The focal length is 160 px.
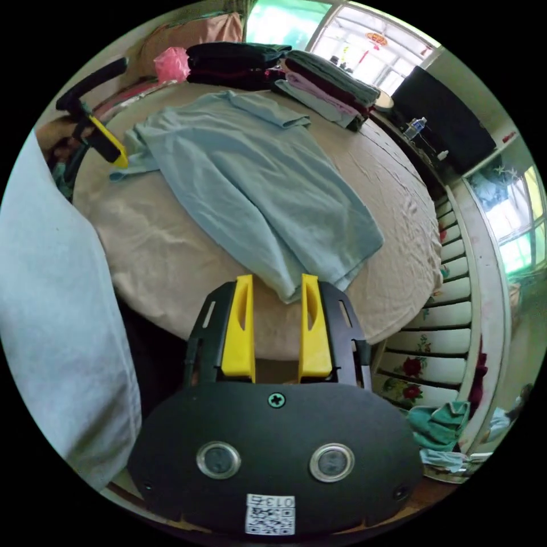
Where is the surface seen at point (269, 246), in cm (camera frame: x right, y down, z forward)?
(-0.5, -3.3, 17.0)

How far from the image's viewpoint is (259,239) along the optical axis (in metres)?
0.169

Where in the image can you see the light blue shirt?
(250,176)

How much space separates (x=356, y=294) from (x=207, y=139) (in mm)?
330

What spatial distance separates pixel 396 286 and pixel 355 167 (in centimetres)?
28.1

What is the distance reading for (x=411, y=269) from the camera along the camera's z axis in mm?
259

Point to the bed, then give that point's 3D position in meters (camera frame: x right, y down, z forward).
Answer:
(171, 250), at (-0.117, -0.029, 0.158)

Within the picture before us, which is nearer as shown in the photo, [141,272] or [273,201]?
[141,272]

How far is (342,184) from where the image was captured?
0.713ft

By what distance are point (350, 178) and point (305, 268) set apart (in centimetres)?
24.1

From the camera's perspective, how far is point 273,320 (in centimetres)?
17.1

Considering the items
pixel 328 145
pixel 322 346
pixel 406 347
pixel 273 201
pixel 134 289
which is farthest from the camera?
pixel 406 347

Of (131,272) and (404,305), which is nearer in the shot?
(131,272)

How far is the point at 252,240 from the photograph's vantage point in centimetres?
16.9

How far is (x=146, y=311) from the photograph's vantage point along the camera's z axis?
139mm

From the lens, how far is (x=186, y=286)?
15.5 centimetres

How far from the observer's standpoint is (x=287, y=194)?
0.203m

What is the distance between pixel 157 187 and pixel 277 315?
0.238m

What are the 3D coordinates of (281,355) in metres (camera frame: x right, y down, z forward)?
(0.008, 0.089, 0.166)
